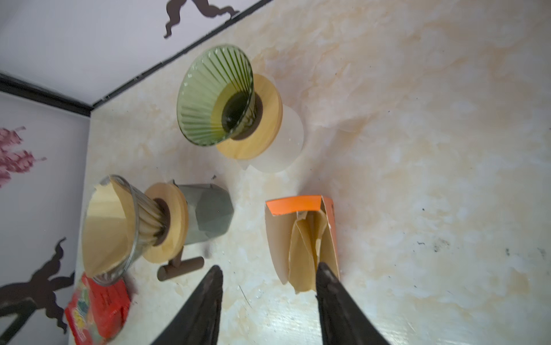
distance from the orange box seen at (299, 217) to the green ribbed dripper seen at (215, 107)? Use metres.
Best guess: 0.158 m.
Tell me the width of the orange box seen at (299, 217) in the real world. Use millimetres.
Around 62 mm, I'd say.
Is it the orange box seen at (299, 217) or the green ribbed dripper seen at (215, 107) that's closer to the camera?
Closer: the orange box
